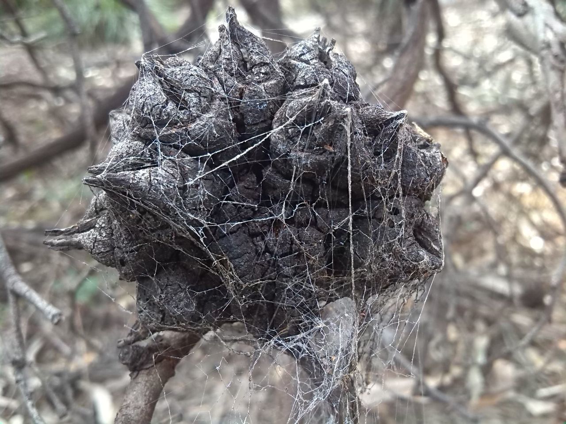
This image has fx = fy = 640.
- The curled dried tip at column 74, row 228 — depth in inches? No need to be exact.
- about 6 inches
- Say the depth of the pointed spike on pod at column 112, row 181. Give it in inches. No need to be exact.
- about 5 inches
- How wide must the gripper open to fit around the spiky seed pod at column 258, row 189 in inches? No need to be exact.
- about 3 inches
